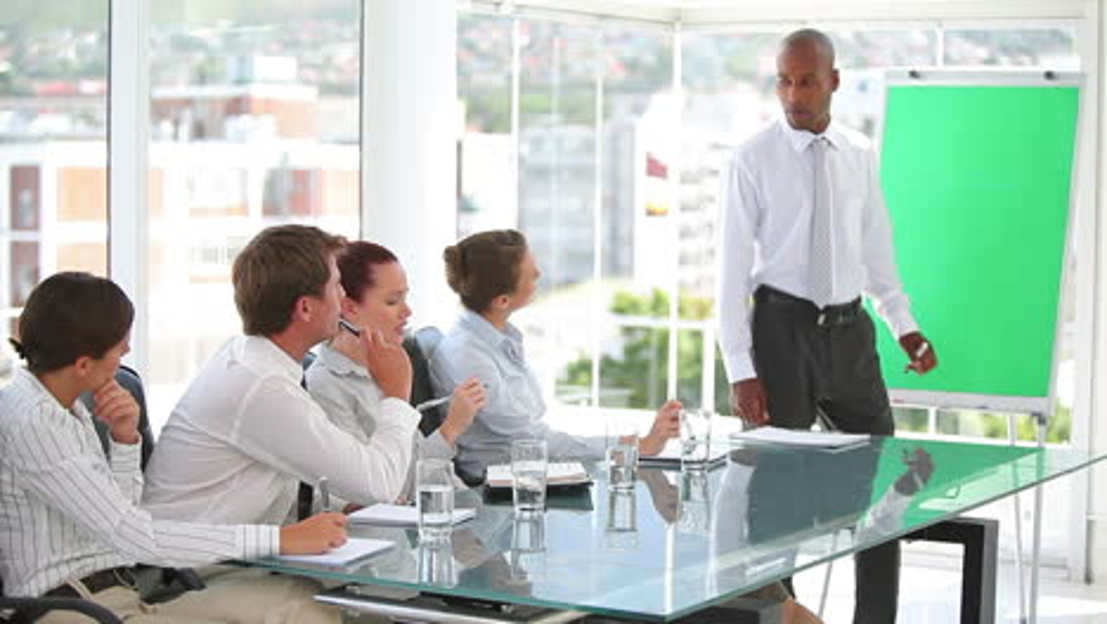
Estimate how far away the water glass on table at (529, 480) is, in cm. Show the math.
Edges: (529, 439), (529, 513)
Real size ~ 12.9 cm
Size in the image = 513 - 439 = 74 px
Focal length ~ 1890 px
Distance = focal length * real size / size in the image = 1890 * 12.9 / 74 = 329.5 cm
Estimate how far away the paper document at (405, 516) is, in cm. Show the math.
Edges: (350, 513), (471, 519)
Real size ~ 21.2 cm
Size in the image = sqrt((471 - 350)**2 + (519 - 513)**2) = 121 px
Distance = focal length * real size / size in the image = 1890 * 21.2 / 121 = 331.1 cm
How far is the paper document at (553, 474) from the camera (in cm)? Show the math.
Edges: (485, 476), (588, 472)
Real size ~ 20.3 cm
Size in the image = sqrt((588 - 485)**2 + (476 - 472)**2) = 103 px
Distance = focal length * real size / size in the image = 1890 * 20.3 / 103 = 372.5 cm
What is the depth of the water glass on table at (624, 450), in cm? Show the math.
Edges: (621, 422), (621, 489)
Real size ~ 12.9 cm
Size in the image = 489 - 422 = 67 px
Distance = focal length * real size / size in the image = 1890 * 12.9 / 67 = 363.9 cm
